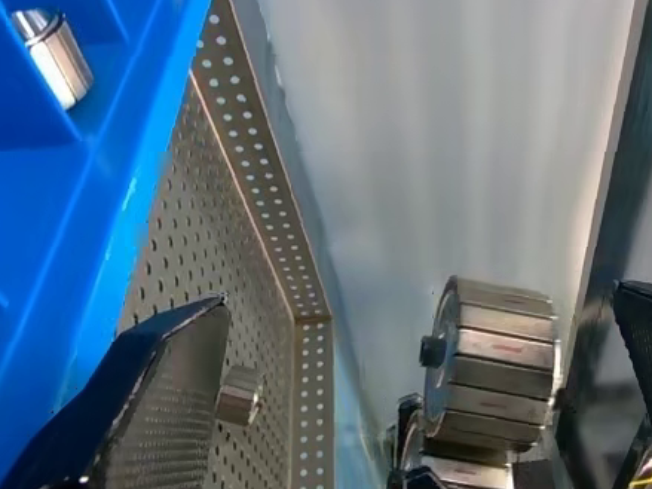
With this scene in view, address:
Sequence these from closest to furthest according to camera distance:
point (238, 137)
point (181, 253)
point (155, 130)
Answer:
point (155, 130), point (181, 253), point (238, 137)

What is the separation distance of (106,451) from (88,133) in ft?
0.354

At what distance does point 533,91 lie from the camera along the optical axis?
61.7cm

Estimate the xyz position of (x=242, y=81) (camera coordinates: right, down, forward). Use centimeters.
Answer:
(-6.7, -13.4, 47.8)

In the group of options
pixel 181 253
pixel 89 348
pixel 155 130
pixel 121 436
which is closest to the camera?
pixel 121 436

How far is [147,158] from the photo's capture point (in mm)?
153

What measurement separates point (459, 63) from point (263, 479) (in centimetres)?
45.6

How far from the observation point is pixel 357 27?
0.558 meters

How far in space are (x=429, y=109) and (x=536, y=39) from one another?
0.130m

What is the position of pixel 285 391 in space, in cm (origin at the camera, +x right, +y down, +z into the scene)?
(-4.6, 17.3, 69.9)

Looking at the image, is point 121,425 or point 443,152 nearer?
point 121,425

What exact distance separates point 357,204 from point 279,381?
0.234 meters

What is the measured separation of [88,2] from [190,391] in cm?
12.9

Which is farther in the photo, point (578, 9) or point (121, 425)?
point (578, 9)

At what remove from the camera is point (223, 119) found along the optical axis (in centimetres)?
50.9

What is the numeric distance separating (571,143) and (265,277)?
1.283 feet

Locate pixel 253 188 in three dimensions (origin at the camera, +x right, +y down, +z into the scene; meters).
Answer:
(-0.070, -0.055, 0.579)

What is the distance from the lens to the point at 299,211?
619 millimetres

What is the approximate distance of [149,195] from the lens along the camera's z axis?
152 millimetres

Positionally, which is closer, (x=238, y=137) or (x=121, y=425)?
(x=121, y=425)

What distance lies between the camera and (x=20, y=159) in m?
0.150

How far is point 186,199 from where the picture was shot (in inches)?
17.47

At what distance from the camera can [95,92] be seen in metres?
0.163
